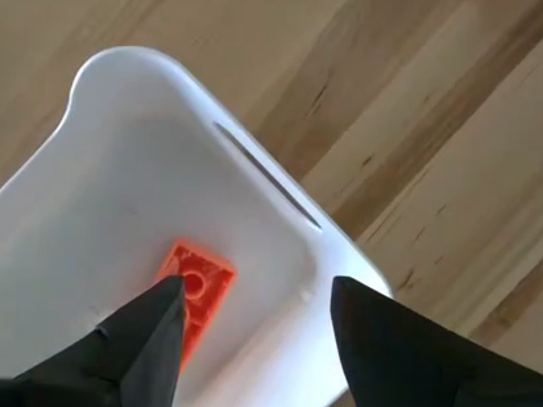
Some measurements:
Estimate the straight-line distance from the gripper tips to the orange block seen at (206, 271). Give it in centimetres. 10.2 centimetres
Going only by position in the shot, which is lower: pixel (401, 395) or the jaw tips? pixel (401, 395)
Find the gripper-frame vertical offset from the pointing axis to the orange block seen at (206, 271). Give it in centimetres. 3.8 centimetres down
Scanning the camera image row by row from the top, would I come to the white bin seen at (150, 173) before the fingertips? yes
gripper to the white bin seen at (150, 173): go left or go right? left
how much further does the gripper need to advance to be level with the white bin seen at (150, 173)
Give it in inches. 4.4 inches
